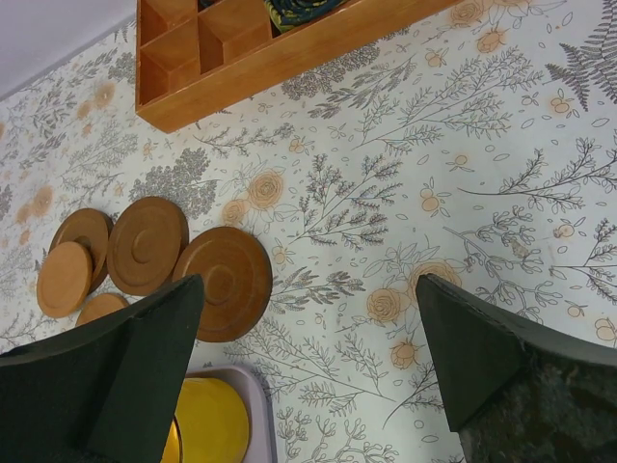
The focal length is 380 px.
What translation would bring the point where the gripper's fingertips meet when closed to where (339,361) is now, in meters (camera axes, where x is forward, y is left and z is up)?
(0.151, -0.023, -0.081)

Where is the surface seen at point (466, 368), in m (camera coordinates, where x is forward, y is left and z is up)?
(0.104, -0.043, -0.037)

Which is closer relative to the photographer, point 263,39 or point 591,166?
point 591,166

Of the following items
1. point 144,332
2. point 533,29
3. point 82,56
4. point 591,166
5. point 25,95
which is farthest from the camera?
point 25,95

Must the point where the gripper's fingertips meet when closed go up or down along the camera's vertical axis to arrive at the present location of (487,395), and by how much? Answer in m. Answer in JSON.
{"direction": "down", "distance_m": 0.020}

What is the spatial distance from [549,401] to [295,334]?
266mm

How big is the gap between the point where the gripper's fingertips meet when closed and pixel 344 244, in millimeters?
176

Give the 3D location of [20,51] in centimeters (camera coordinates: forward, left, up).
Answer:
(59.8, 46.6, 29.5)

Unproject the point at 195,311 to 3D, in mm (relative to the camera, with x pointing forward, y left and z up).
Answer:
(139, 43, -28)

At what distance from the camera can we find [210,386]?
0.30 meters

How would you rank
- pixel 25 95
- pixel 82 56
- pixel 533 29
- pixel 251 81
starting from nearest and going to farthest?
pixel 533 29 → pixel 251 81 → pixel 82 56 → pixel 25 95

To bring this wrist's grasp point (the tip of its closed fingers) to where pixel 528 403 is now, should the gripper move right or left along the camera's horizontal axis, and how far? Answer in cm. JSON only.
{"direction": "right", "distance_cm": 4.4}

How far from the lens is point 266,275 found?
33.6 cm

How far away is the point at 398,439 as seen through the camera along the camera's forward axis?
10.61 inches

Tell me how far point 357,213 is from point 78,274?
12.96 inches

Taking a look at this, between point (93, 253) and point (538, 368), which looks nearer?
point (538, 368)

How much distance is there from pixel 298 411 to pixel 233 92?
0.32 metres

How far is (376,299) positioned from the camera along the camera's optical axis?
0.30 metres

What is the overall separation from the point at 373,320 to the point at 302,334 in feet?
0.21

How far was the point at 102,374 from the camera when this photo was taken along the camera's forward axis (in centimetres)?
7.9

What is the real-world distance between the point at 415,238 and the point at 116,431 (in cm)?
25.2

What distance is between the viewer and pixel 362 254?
31.4 cm

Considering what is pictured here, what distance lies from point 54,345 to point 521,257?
10.84 inches

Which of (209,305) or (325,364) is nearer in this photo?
(325,364)

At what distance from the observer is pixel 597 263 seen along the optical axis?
246 millimetres

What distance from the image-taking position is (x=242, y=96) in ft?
1.33

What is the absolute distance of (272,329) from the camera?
332 millimetres
